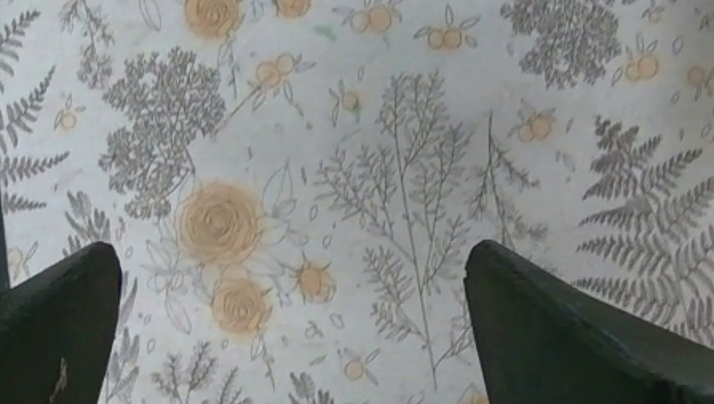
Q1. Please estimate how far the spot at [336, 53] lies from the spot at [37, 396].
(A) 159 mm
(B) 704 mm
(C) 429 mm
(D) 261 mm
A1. (D) 261 mm

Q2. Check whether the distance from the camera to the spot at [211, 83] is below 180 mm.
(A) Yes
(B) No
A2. (B) No

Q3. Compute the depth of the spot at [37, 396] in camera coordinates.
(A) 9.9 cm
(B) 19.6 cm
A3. (A) 9.9 cm

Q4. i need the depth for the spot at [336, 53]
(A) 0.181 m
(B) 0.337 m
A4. (B) 0.337 m

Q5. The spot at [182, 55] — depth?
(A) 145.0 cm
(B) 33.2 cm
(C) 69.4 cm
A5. (B) 33.2 cm

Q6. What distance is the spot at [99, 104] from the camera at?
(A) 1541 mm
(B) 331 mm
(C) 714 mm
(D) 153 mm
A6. (B) 331 mm

